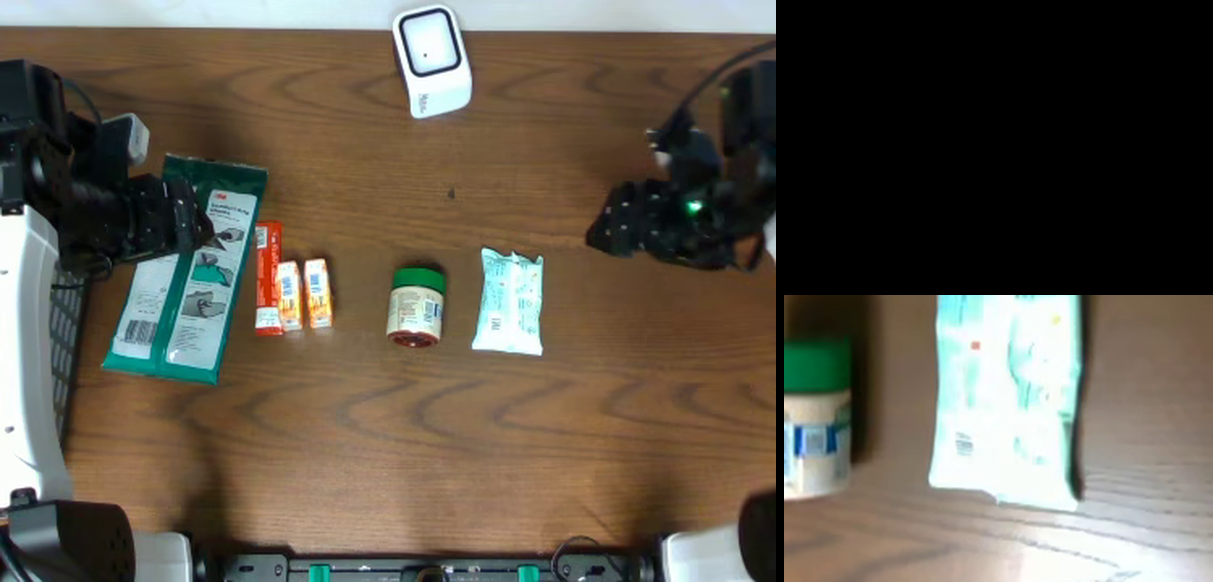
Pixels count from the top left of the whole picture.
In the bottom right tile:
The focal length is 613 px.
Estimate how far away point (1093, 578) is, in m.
0.338
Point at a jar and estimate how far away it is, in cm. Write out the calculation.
Location: (790, 418)
Endpoints: (787, 339), (787, 498)
Size in the image = 498 - 339 = 159 px
Real size ≈ 8.2 cm
Distance from the camera = focal length × real size / size in the image = 613 × 8.2 / 159 = 31.6 cm
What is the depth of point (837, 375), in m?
0.324
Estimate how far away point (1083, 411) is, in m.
0.321
